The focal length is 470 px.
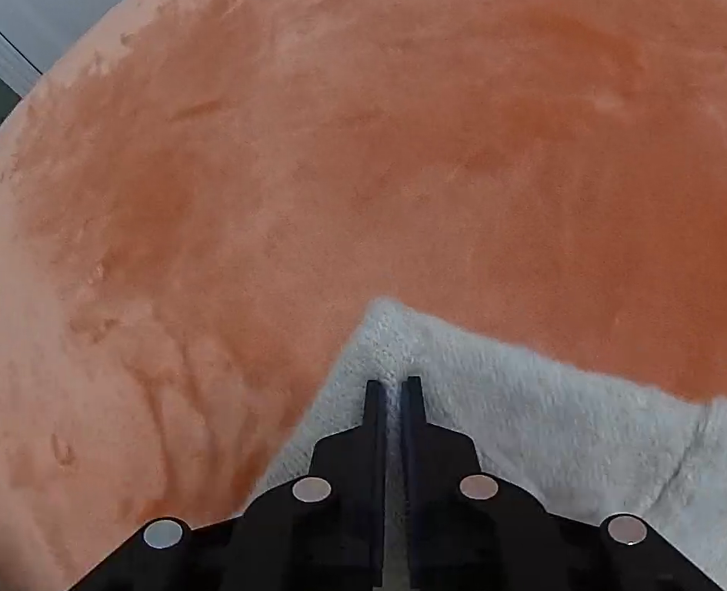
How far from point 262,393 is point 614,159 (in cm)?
14.3

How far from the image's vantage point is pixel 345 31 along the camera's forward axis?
19.8 cm

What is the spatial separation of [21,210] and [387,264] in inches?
8.81

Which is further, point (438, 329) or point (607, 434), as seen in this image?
point (438, 329)

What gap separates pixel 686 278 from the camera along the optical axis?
0.412 feet

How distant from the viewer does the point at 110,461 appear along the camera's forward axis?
157mm

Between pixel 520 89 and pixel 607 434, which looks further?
pixel 520 89

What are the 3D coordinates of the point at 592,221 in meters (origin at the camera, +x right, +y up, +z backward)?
(0.074, 0.024, -0.140)

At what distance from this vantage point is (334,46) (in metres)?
0.196

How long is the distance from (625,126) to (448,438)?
12.9cm

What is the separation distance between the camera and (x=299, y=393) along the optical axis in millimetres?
148

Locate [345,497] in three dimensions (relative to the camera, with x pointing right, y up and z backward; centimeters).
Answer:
(-0.4, -3.8, -8.4)

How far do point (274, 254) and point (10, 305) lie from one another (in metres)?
0.160

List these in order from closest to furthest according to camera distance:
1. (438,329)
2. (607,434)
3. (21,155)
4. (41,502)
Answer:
(607,434), (438,329), (41,502), (21,155)

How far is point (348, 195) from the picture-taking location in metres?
0.167

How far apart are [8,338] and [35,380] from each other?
37 millimetres

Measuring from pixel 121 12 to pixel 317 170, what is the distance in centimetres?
25.0

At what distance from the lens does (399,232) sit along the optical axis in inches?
6.18

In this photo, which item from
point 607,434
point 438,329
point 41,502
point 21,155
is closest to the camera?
point 607,434

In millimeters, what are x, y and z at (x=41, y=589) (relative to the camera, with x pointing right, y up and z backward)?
(-145, -131, -146)

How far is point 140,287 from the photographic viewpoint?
17.9 centimetres

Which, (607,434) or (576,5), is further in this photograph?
(576,5)

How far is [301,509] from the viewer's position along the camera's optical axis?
0.247 ft
